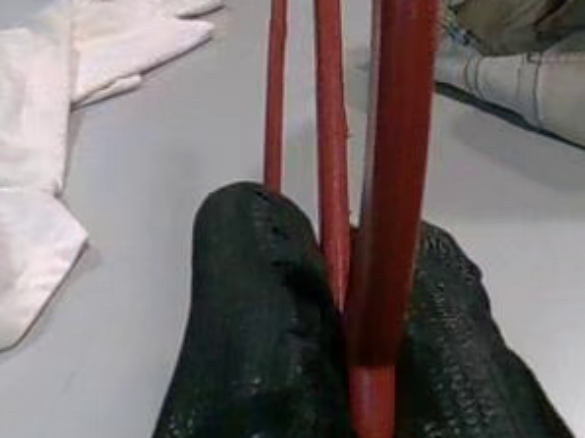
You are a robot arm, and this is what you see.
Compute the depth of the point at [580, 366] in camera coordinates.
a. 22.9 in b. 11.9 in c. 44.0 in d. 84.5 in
b
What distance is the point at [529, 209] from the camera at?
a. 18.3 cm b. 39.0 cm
b
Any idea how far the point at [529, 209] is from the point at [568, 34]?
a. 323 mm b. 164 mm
b
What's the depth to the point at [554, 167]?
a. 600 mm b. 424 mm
b
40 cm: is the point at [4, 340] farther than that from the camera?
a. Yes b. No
b
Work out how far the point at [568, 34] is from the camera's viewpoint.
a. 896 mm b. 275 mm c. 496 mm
c
